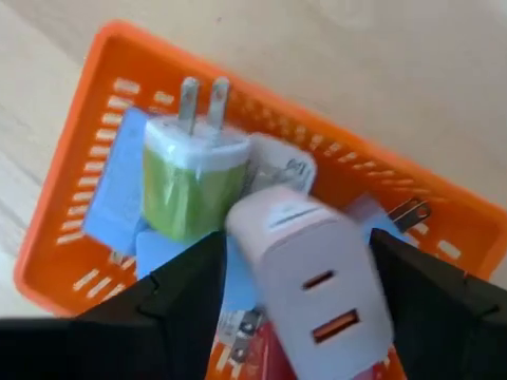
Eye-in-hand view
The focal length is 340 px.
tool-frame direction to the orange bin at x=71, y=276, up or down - down
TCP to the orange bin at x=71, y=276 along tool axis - 0.026 m
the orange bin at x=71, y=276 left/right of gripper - left
